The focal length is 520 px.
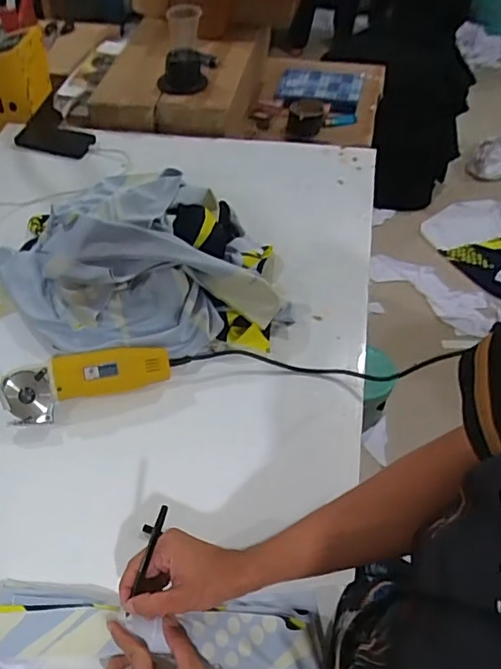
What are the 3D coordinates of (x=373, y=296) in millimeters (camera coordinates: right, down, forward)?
(411, -98, 2056)

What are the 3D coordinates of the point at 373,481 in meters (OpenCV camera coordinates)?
(0.108, 0.137, 0.480)

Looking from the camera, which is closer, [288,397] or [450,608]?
[450,608]

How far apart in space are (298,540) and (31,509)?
1.112 feet

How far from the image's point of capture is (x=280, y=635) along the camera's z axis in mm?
492

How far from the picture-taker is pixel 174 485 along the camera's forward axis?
0.635 m

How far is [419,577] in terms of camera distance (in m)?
0.384

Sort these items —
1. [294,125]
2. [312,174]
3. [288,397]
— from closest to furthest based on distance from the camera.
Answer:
[288,397]
[312,174]
[294,125]

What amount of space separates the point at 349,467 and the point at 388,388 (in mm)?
926

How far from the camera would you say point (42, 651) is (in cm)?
44.3

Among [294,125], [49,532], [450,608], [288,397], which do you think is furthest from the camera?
[294,125]

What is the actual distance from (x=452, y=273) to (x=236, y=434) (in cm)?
165.9

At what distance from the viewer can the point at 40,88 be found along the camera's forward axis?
1.293 meters

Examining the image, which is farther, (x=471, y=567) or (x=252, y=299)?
(x=252, y=299)

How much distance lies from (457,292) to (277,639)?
1761mm

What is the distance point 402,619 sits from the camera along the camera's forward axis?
1.259 feet

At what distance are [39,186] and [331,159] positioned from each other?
1.863 feet

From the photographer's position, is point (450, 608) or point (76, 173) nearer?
point (450, 608)

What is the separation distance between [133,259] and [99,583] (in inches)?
17.57

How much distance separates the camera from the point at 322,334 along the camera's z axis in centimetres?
84.0

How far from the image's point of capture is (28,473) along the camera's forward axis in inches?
24.27

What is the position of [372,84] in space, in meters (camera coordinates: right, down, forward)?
(0.268, -0.576, 1.555)

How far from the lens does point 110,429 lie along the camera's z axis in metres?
0.681
